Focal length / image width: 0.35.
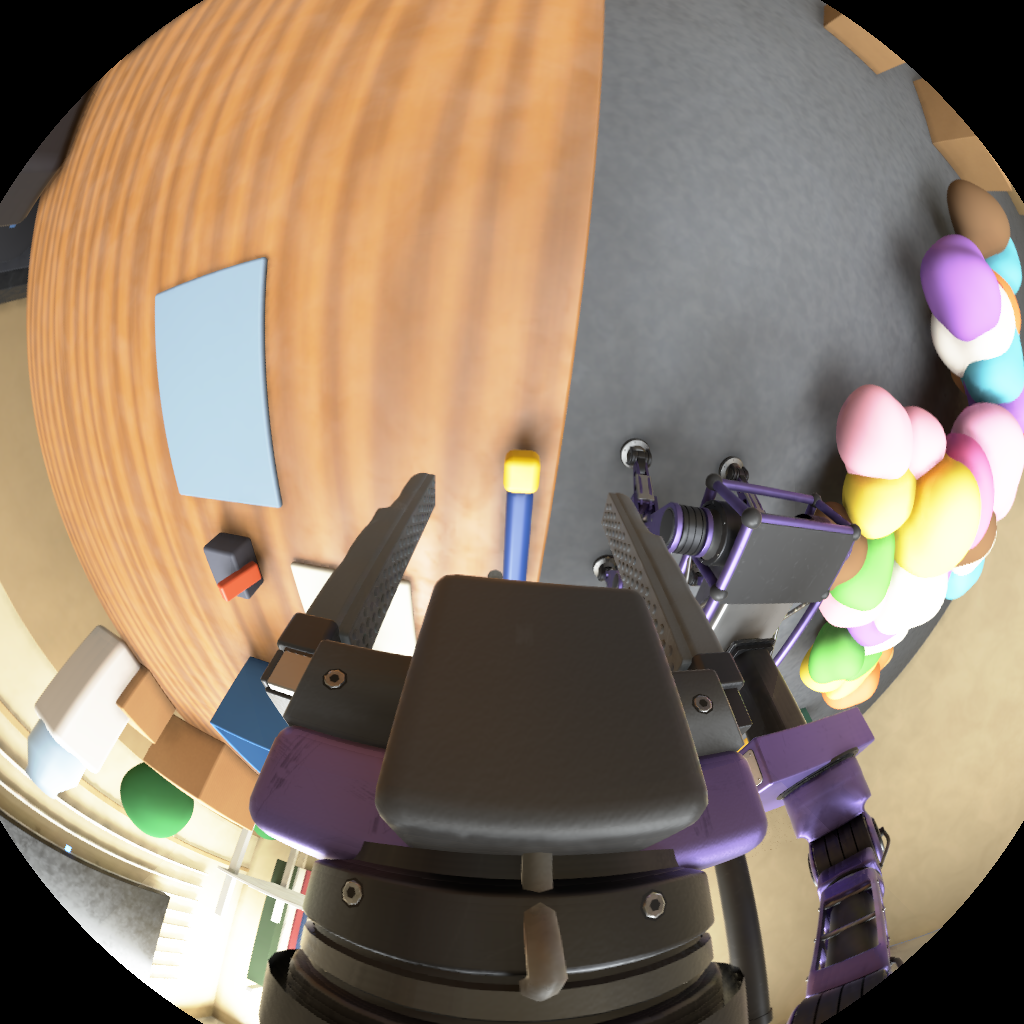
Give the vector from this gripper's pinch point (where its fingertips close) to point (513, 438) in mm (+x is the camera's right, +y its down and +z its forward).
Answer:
(-3, -46, 85)

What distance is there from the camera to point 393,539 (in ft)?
0.371

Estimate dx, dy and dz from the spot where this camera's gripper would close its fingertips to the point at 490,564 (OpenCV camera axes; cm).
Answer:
(-2.3, 5.1, 13.6)

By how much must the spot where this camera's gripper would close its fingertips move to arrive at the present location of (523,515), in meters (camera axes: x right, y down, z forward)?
(0.004, 0.009, 0.093)

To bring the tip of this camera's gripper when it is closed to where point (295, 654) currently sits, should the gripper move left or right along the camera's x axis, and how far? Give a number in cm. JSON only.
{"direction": "left", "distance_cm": 5.1}

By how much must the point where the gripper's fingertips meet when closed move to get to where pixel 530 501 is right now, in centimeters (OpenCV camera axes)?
(0.9, -0.1, 9.1)

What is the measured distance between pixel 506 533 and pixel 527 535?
0.052ft

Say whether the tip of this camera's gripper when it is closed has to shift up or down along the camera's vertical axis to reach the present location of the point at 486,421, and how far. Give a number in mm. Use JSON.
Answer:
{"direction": "up", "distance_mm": 58}

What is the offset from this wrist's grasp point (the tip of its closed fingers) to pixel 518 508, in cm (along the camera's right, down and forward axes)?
(0.0, 0.4, 9.0)

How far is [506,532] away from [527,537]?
16 millimetres

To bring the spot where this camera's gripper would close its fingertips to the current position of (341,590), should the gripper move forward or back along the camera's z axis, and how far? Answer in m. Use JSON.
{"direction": "back", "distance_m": 0.081}

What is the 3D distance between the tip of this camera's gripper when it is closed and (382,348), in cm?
15.5

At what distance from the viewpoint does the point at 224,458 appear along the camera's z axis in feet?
0.846

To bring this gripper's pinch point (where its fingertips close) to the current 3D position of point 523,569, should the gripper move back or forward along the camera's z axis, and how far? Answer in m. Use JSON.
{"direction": "forward", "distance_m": 0.118}

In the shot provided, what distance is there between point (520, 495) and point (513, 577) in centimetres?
7.3

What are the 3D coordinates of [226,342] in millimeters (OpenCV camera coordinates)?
(-237, -141, 209)

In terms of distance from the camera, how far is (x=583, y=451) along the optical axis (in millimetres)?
1028

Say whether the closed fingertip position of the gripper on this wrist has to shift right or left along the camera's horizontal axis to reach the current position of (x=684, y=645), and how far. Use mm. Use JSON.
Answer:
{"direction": "right", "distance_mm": 41}

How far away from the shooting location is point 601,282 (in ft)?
2.627

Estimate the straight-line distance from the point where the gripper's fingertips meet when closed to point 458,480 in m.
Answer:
0.112
